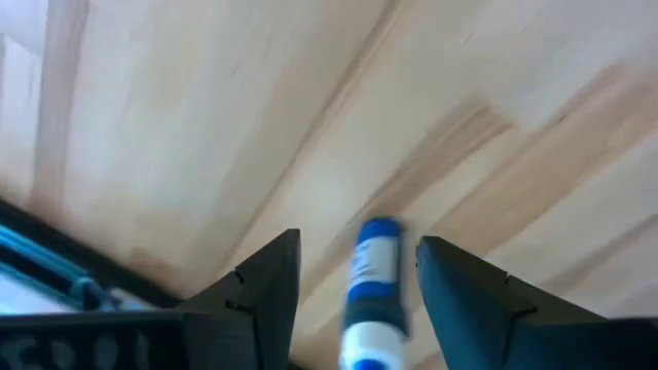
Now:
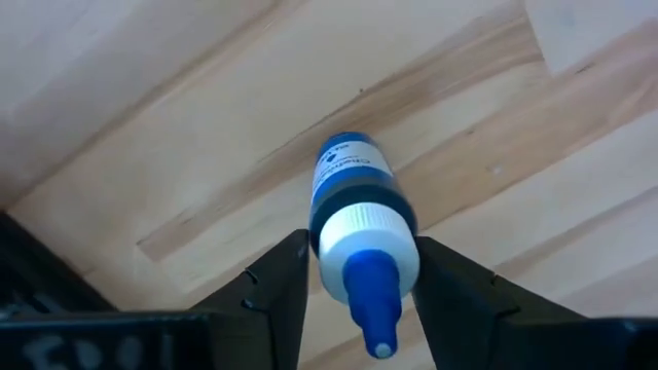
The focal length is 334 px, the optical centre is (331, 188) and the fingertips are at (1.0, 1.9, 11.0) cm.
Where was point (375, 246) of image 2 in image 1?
[374, 357]
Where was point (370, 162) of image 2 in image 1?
[377, 272]
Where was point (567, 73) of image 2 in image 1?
[544, 127]
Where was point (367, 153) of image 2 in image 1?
[379, 257]
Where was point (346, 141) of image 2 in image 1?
[370, 237]
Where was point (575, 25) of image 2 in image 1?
[534, 90]
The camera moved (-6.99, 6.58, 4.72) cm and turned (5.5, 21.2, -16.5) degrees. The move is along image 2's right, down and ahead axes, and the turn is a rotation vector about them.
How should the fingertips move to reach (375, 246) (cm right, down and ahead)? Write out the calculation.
In image 1: (374, 357)
Lens distortion: small
With the camera's turn undone = (374, 357) rotated by (-5.5, -21.2, 16.5) degrees = (188, 396)
Shift in x = 188 - 375 = -187 px
Pixels from centre = 188 - 331 = -143 px
Depth = (focal length * move right - pixels from centre * move ahead) / shift = (334 * (-6.99) - (-143) * 4.72) / (-187) = (-2334.66 - (-674.96)) / (-187) = -1659.7 / (-187) = 8.9 cm
Right of the camera = (x - centre x) * depth / focal length = (375 - 331) * 8.9 / 334 = 1.2 cm
Down from the camera = (y - centre y) * depth / focal length = (246 - 188) * 8.9 / 334 = 1.5 cm
Offset = (right, down, depth) - fingertips = (1.2, 1.5, 8.9) - (1.0, 1.9, 11.0) = (0.2, -0.4, -2.1) cm
Would closing now pinch that exact spot? maybe
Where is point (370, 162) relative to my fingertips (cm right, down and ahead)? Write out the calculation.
In image 1: (377, 272)
Lens distortion: small
With the camera's turn undone = (377, 272) rotated by (-5.5, -21.2, 16.5) degrees = (220, 302)
Shift in x = 220 - 370 = -150 px
Pixels from centre = 220 - 331 = -111 px
Depth = (focal length * move right - pixels from centre * move ahead) / shift = (334 * (-6.99) - (-111) * 4.72) / (-150) = (-2334.66 - (-523.92)) / (-150) = -1810.74 / (-150) = 12.1 cm
Right of the camera = (x - centre x) * depth / focal length = (370 - 331) * 12.1 / 334 = 1.4 cm
Down from the camera = (y - centre y) * depth / focal length = (162 - 188) * 12.1 / 334 = -0.9 cm
Offset = (right, down, depth) - fingertips = (1.4, -0.9, 12.1) - (1.0, 1.9, 11.0) = (0.4, -2.8, 1.1) cm
Would closing now pinch that exact spot? no
